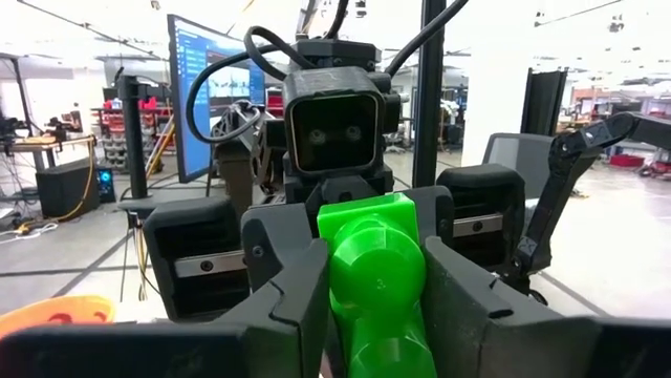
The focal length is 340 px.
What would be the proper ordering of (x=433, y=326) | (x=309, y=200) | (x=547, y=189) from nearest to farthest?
(x=433, y=326)
(x=309, y=200)
(x=547, y=189)

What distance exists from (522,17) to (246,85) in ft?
12.169

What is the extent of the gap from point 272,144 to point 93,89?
20.502ft

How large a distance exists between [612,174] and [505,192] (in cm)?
756.9

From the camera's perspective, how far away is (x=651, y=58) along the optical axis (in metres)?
4.752

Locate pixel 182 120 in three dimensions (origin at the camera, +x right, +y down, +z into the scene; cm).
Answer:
(-41.4, -19.2, 90.1)

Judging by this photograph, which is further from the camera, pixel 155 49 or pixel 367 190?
pixel 155 49

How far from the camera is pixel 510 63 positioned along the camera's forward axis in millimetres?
3788

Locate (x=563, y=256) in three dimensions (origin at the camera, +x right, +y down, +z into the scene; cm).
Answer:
(210.2, 60.1, 314.1)

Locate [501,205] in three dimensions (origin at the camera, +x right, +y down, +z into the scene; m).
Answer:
(0.086, 0.007, 0.178)

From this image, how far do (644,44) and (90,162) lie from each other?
7.779 metres

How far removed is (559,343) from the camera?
0.043m

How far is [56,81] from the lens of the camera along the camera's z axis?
4968 mm

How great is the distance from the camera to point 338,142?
0.579 feet

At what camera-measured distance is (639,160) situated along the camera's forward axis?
6395 millimetres

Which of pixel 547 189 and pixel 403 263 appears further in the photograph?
pixel 547 189

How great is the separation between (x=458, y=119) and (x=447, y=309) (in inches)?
226.08

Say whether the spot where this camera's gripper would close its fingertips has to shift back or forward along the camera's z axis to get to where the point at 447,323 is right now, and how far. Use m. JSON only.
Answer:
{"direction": "back", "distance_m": 0.033}

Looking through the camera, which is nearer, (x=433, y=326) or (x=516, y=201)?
(x=433, y=326)

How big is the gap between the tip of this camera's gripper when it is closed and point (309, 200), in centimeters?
6.9

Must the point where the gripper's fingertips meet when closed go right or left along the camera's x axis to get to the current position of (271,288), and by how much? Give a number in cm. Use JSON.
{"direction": "left", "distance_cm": 2.4}

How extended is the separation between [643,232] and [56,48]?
7.936m

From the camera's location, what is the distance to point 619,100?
4956 millimetres

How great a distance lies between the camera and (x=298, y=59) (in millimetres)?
210

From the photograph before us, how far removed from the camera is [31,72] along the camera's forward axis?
4877mm

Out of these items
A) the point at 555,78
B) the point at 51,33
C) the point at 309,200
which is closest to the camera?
the point at 309,200

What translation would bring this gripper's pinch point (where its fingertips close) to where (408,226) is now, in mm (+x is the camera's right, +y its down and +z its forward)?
(11, -9, -7)
